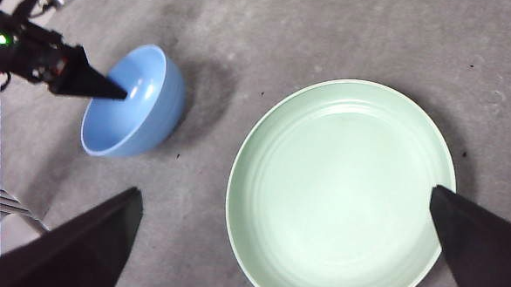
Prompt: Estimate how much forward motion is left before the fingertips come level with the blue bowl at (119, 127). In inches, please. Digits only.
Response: 13.2

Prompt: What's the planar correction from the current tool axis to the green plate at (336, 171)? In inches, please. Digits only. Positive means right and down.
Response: [1.8, 4.4]

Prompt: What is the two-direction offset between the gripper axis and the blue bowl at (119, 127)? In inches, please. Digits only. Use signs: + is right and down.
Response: [-8.0, 5.1]

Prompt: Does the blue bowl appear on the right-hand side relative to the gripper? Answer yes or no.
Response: No

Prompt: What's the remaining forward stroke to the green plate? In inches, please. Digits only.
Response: 8.0

